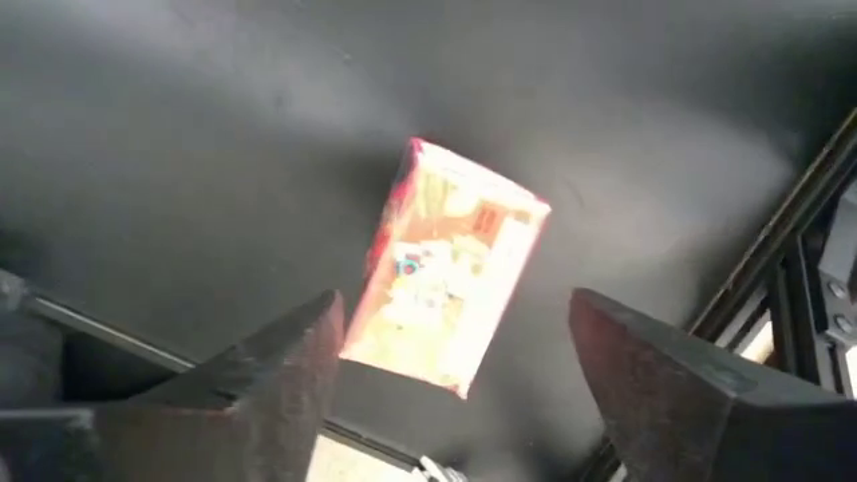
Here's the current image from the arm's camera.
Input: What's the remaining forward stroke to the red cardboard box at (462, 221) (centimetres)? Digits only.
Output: 2.6
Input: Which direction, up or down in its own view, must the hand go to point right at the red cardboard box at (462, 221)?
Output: up
